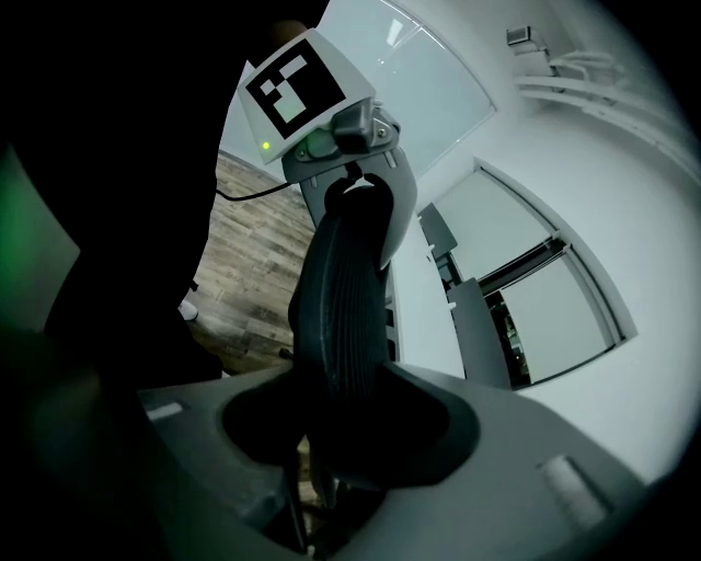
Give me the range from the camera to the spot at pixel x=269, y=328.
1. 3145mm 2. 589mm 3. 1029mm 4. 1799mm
3

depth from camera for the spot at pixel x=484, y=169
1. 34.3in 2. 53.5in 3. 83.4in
2

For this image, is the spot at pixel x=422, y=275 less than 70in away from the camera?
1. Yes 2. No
1

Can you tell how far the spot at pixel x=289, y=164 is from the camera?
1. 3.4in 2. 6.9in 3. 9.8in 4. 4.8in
4

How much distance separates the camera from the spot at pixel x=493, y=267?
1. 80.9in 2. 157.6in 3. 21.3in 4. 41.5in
4

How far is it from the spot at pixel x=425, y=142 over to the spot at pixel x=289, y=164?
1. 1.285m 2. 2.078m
2

